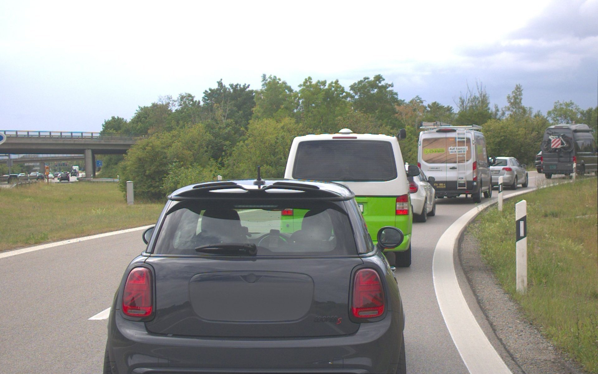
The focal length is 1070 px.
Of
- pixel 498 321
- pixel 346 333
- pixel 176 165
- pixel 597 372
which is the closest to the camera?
pixel 346 333

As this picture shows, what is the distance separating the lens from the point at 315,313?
18.8ft

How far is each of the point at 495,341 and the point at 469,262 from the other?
737 centimetres

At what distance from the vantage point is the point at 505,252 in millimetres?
17195

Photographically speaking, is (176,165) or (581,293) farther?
(176,165)

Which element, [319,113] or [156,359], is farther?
[319,113]

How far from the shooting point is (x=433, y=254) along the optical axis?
17.6 m

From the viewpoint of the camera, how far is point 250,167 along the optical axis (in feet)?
176

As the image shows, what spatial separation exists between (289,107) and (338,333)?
219ft

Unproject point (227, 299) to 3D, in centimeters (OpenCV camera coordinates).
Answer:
(-38, 62, 578)

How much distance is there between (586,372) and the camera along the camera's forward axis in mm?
8187

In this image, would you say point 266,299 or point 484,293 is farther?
point 484,293

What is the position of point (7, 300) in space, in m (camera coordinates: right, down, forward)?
(-3.23, 1.30, 11.90)

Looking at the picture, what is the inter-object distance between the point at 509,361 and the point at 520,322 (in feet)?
7.86

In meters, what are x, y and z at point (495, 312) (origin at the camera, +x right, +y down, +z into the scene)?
(2.13, 1.38, 11.48)

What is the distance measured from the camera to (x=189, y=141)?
67966 mm

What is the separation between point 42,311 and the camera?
1106 cm

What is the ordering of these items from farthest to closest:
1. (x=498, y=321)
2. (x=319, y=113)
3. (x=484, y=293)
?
(x=319, y=113) → (x=484, y=293) → (x=498, y=321)

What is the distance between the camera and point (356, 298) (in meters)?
5.82

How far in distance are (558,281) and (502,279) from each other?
4.32ft

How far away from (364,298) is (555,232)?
16.9 m

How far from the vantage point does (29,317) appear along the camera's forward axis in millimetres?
10670

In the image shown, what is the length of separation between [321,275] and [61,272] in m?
9.54
